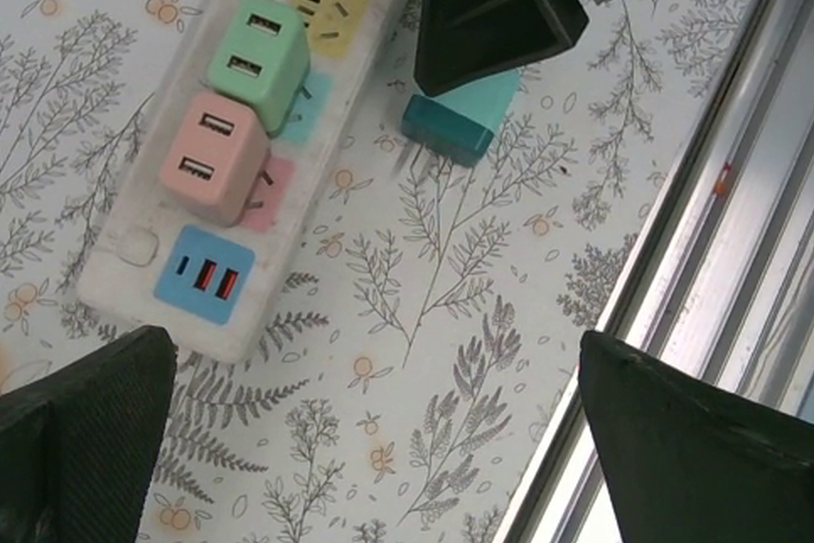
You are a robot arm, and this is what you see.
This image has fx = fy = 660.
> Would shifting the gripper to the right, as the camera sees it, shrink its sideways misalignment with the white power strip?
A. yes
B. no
B. no
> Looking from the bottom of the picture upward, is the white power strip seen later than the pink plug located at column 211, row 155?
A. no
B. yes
A. no
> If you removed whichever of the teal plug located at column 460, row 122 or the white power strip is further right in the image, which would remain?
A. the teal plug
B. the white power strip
B. the white power strip
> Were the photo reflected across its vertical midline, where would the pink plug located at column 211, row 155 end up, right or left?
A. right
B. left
A. right
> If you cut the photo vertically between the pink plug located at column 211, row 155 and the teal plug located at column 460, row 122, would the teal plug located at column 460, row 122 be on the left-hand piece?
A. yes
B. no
B. no
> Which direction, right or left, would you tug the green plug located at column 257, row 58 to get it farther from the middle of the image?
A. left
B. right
A. left
